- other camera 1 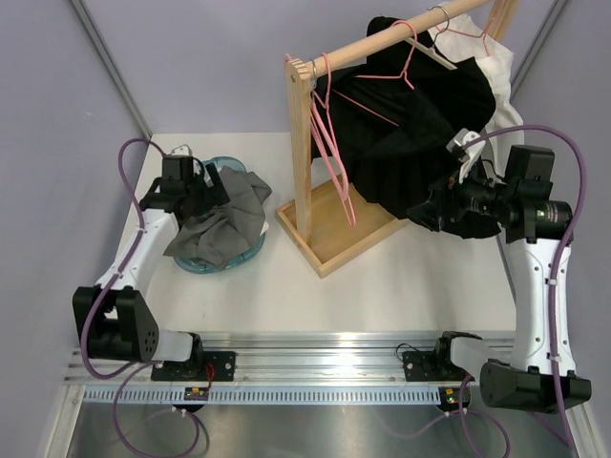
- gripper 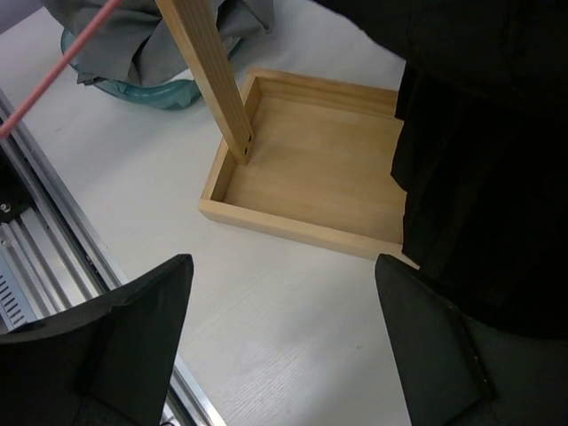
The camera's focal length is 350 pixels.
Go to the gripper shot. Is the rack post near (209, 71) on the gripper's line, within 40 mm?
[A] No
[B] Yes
[A]
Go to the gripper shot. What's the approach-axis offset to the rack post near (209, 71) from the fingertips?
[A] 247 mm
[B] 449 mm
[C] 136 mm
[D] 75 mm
[A]
